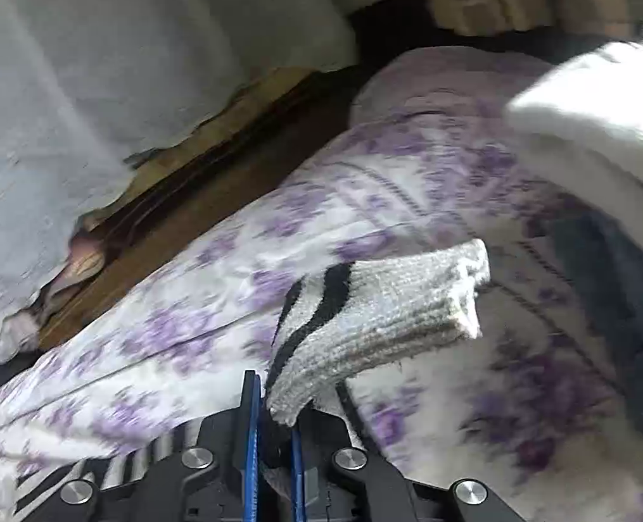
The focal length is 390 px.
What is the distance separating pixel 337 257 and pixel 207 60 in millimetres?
414

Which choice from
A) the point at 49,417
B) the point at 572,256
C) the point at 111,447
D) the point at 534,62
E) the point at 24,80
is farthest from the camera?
the point at 24,80

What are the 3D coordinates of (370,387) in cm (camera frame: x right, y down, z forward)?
(2.6, 6.4, 19.1)

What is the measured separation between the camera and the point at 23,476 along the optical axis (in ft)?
0.785

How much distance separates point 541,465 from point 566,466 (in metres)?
0.011

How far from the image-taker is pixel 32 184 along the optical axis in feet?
1.372

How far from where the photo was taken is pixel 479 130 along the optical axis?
29.8 cm

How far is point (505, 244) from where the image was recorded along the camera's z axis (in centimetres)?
22.0

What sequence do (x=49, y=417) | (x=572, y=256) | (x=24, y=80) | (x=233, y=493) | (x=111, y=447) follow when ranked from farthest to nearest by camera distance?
(x=24, y=80) > (x=49, y=417) > (x=111, y=447) > (x=572, y=256) > (x=233, y=493)

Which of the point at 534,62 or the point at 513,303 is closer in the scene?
the point at 513,303

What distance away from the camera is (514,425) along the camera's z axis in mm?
140

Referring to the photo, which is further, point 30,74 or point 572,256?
point 30,74

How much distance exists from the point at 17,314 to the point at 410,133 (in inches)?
23.95

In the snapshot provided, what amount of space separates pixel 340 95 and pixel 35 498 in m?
0.654

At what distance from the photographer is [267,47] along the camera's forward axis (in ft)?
1.770

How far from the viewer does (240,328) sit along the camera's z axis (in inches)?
10.48

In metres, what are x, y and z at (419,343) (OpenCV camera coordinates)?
(0.019, 0.015, 0.070)

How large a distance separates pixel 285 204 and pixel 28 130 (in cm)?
38.1

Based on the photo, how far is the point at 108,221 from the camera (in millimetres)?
505

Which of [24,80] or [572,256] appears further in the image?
[24,80]

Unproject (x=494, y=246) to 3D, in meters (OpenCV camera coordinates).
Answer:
(0.107, -0.010, 0.223)

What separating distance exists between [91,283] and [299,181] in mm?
374

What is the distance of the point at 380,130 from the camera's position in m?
0.352
